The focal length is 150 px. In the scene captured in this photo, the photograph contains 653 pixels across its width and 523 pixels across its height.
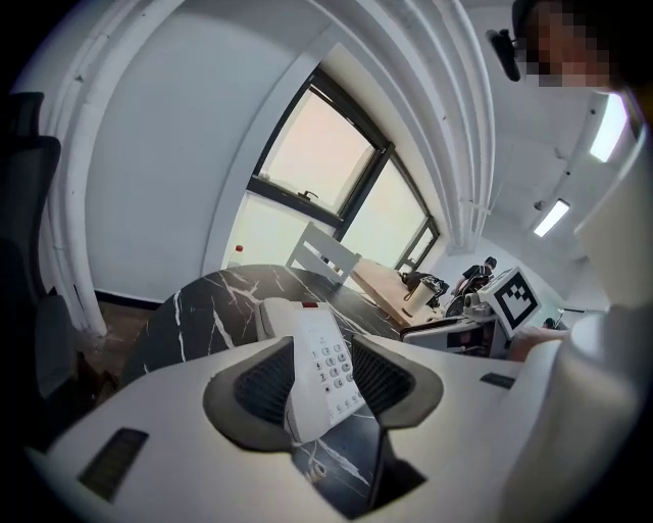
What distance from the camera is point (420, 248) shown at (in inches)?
111.61

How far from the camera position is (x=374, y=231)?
178.2cm

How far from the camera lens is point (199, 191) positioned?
1.722ft

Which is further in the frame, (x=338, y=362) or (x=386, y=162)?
(x=386, y=162)

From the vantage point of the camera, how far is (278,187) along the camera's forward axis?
96.9 centimetres

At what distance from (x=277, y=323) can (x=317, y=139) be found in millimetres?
1220

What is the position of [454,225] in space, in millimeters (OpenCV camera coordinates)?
(2453, -686, 2336)

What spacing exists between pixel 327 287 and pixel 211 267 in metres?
0.637

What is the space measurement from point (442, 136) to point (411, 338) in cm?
165.6

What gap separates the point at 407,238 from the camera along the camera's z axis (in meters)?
2.344

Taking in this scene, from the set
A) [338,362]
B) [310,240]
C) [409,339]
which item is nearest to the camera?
[409,339]

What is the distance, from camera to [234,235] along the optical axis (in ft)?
3.317

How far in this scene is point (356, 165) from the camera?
3.979ft

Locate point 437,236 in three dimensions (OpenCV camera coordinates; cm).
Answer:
(244.9, -54.8, 285.8)

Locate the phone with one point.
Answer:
[305,336]

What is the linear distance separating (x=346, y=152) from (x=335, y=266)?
97.7 centimetres

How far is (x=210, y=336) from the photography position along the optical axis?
0.200 meters

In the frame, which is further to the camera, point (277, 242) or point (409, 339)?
point (277, 242)
